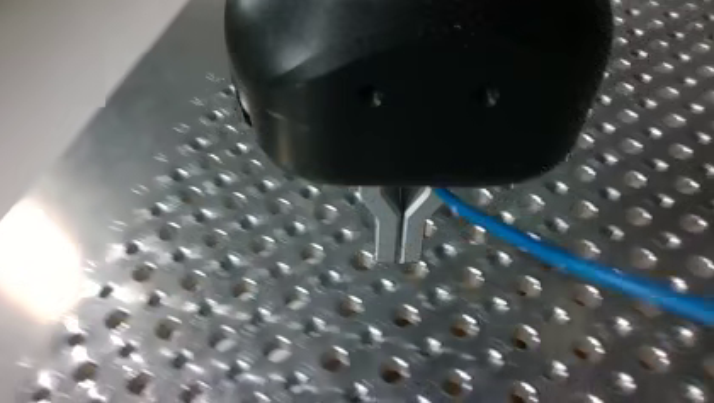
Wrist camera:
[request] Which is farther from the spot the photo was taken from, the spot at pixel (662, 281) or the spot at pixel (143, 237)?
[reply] spot at pixel (143, 237)
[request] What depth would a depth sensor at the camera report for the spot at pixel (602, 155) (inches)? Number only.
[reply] 8.8
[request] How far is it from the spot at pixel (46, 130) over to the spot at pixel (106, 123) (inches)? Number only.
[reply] 1.2
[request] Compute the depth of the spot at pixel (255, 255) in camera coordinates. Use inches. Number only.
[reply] 7.9
